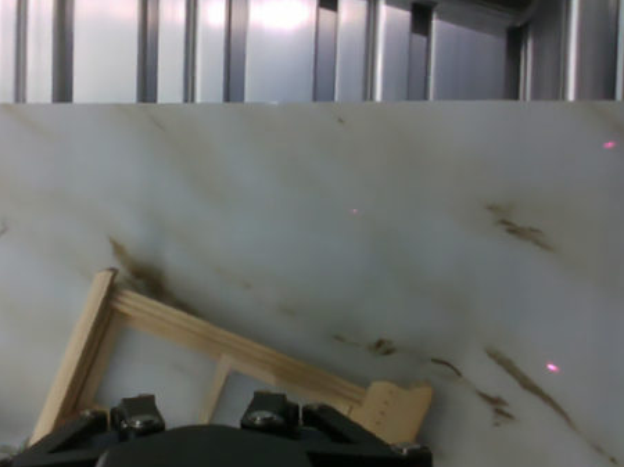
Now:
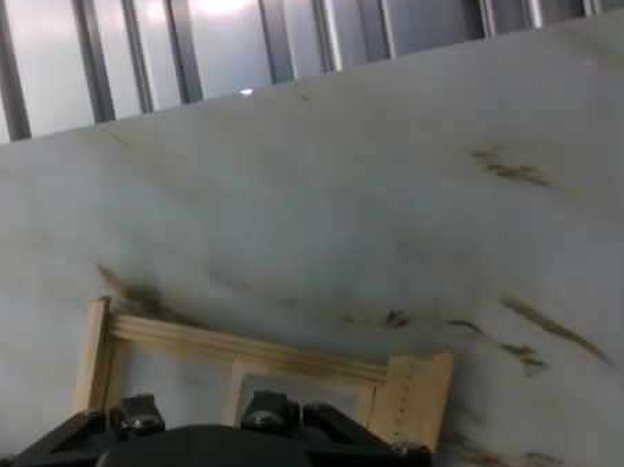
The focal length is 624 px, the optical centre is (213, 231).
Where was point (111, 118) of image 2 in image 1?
[152, 101]
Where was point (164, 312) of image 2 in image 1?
[164, 295]
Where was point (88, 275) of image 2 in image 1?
[97, 244]
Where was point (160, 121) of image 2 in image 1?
[199, 112]
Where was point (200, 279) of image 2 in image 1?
[205, 270]
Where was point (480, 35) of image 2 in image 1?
[515, 96]
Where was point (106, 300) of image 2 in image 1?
[113, 271]
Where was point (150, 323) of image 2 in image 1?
[150, 302]
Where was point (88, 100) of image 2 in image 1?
[134, 79]
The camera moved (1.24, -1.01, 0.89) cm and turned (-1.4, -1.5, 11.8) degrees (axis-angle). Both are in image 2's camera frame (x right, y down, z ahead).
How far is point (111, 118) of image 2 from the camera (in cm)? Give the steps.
In image 1: (152, 101)
Lens distortion: small
Without the rotation = (152, 101) rotated by (1.4, 1.5, -11.8) degrees = (141, 99)
Shift in x = 141 - 111 = 30 px
Pixels from centre = 141 - 213 = -72 px
Depth = (focal length · move right - pixels from centre · move ahead) / shift = (624 · 1.24 - (-72) · 0.89) / 30 = (773.76 - (-64.08)) / 30 = 837.84 / 30 = 27.9 cm
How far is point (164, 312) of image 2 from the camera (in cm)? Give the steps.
In image 1: (164, 295)
Lens distortion: small
Without the rotation = (164, 295) rotated by (1.4, 1.5, -11.8) degrees = (193, 287)
Shift in x = 193 - 164 = 29 px
Pixels from centre = 193 - 213 = -20 px
Depth = (focal length · move right - pixels from centre · move ahead) / shift = (624 · 1.24 - (-20) · 0.89) / 29 = (773.76 - (-17.8)) / 29 = 791.56 / 29 = 27.3 cm
